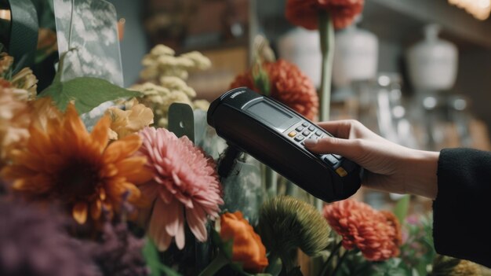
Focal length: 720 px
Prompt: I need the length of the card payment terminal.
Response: approximately 176 mm

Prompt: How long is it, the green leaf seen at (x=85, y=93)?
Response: approximately 96 mm

